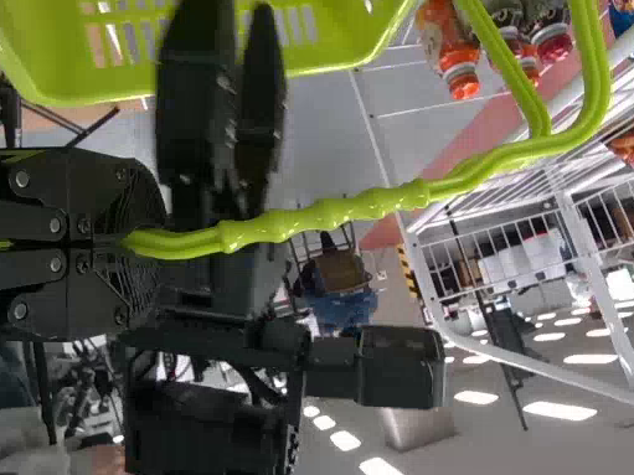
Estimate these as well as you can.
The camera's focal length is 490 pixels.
<question>How far is the spot at pixel column 144, row 408 from where the picture was taken? Report lengths in centimeters. Just the number.</question>
<answer>27.4</answer>
<question>How far back from the lens is the spot at pixel column 266, row 251? Report lengths in centimeters. Just the number.</question>
<answer>22.8</answer>
<question>What's the depth to the spot at pixel column 176, row 330? Report lengths in centimeters. Just the number.</question>
<answer>25.9</answer>
<question>Of the two, the spot at pixel column 628, row 155 and the spot at pixel column 204, row 336, which is closest to the camera?</question>
<answer>spot at pixel column 204, row 336</answer>
<question>Guess how far the spot at pixel column 450, row 24 is from the lens. Report lengths in centimeters. Just the number.</question>
<answer>60.0</answer>
